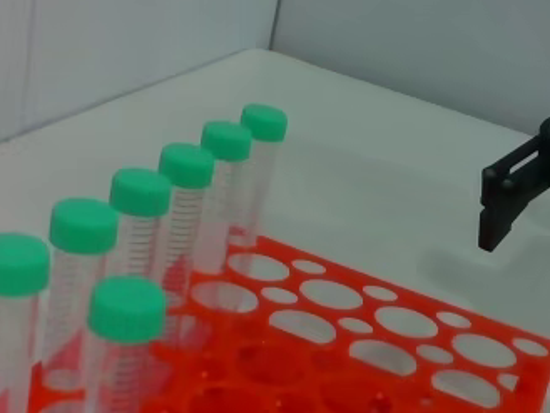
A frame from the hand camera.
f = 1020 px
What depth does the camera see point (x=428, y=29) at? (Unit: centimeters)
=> 91.8 centimeters
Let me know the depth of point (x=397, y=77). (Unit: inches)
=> 37.2 inches
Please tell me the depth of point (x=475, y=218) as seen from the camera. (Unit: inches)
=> 27.9 inches
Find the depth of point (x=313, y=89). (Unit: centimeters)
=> 89.7 centimeters
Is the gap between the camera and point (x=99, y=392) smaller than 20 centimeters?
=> no
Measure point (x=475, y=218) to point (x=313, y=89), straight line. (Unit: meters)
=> 0.243 meters
